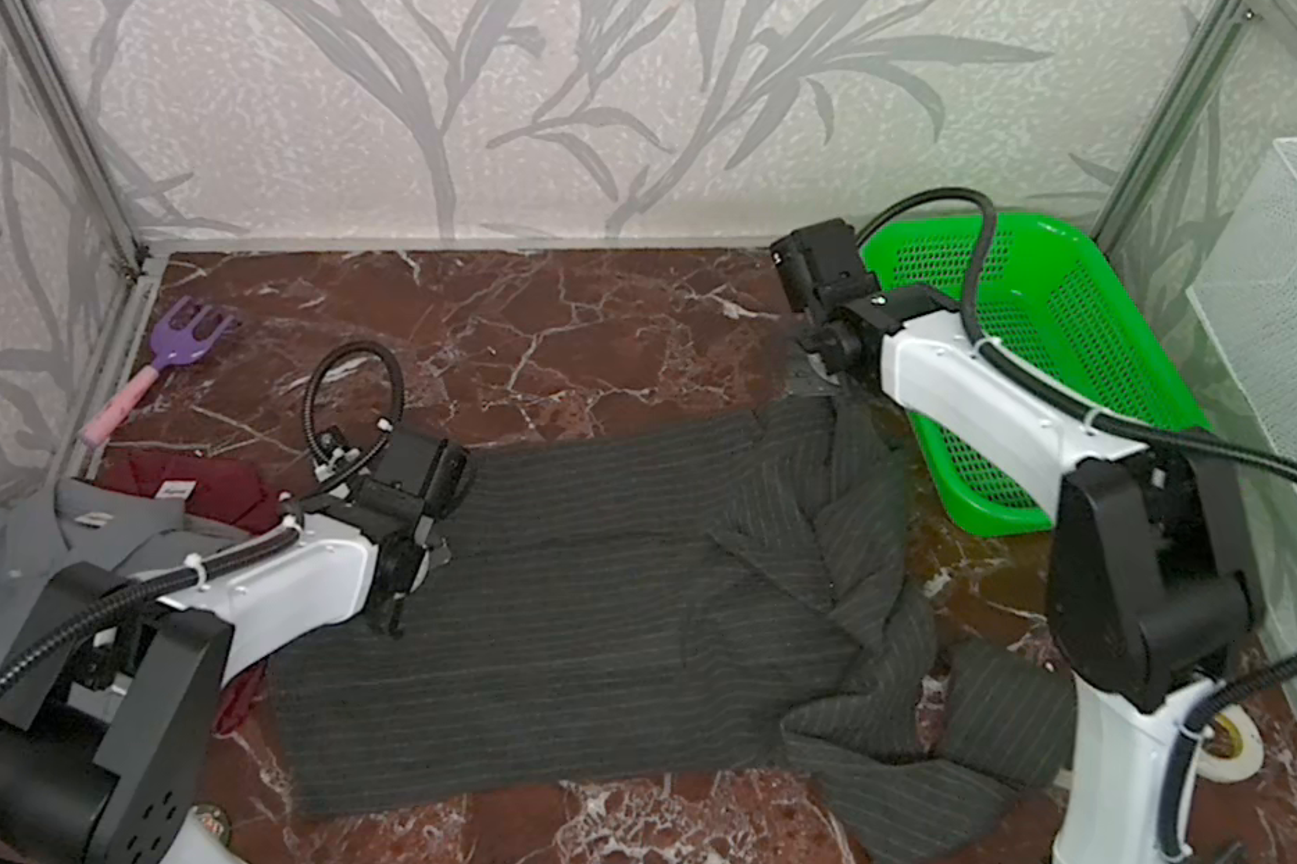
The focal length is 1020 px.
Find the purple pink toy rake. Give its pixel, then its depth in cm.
(178, 342), 114.7 cm
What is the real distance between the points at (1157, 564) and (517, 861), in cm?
53.8
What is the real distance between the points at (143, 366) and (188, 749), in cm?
72.0
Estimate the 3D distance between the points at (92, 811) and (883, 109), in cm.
101.2
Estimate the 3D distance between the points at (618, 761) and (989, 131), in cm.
80.3
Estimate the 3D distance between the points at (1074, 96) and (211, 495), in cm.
101.6
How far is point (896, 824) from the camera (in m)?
0.793
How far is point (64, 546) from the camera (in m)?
0.910
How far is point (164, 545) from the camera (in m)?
0.876
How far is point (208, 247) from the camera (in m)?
1.267
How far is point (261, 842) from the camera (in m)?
0.824
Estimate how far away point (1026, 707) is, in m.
0.853
